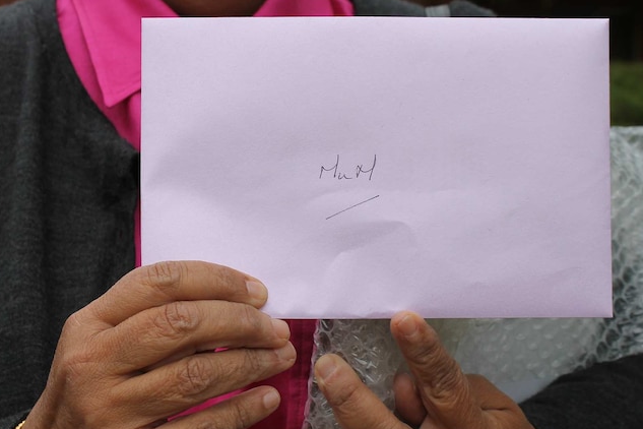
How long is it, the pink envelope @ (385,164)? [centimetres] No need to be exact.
20 centimetres
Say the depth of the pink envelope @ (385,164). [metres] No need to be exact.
0.55 metres
